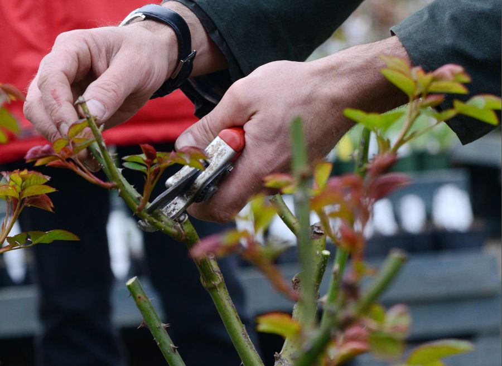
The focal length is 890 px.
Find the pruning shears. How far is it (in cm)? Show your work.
Position in the image: (197, 178)
Edges: (142, 229), (244, 133)
Span in the image = sqrt((244 - 142)^2 + (229 - 133)^2) = 140 px
Physical span: about 11.1 cm
Distance = focal length * physical span / span in the image = 890 * 11.1 / 140 = 70.6 cm
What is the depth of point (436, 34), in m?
0.708
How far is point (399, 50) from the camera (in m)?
0.726
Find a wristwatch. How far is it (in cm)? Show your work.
Position in the image: (181, 38)
Edges: (153, 4), (183, 82)
Span in the image = sqrt((183 - 153)^2 + (82 - 4)^2) = 84 px
Physical span: about 7.6 cm
Distance = focal length * physical span / span in the image = 890 * 7.6 / 84 = 80.5 cm
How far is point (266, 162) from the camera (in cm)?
73.6
